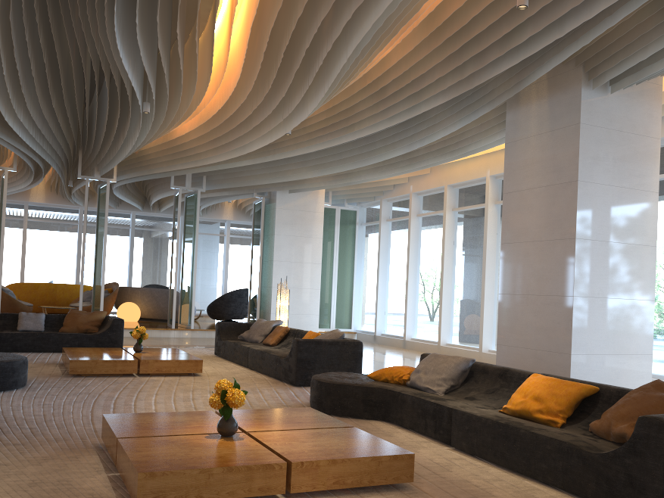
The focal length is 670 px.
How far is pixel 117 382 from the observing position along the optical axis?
774cm

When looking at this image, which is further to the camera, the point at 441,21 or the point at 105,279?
the point at 105,279

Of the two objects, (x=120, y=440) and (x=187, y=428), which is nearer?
(x=120, y=440)

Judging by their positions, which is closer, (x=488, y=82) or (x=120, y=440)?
(x=120, y=440)

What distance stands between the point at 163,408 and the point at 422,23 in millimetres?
4790

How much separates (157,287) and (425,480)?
1741 centimetres

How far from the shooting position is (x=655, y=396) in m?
4.14

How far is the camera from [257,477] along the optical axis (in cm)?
353

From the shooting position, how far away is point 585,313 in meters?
7.24

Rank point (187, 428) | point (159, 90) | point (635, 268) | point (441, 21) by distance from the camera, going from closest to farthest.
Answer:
point (187, 428) < point (441, 21) < point (635, 268) < point (159, 90)

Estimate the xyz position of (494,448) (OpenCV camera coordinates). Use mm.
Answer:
(1128, 1383, 4583)

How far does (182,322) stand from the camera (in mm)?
16012

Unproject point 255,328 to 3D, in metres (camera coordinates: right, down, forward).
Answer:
(-1.26, 1.31, 10.98)

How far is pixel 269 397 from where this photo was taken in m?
7.13

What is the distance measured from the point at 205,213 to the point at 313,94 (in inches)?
567

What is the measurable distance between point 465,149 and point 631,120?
11.1ft

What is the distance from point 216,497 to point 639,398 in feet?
8.80

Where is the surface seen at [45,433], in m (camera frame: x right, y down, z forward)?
(-2.14, 1.38, 4.99)

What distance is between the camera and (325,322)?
1695cm

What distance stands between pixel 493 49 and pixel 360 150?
527 centimetres

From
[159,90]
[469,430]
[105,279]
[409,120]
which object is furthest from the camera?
[105,279]

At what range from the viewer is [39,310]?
18.0 m

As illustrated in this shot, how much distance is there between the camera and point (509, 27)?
631cm
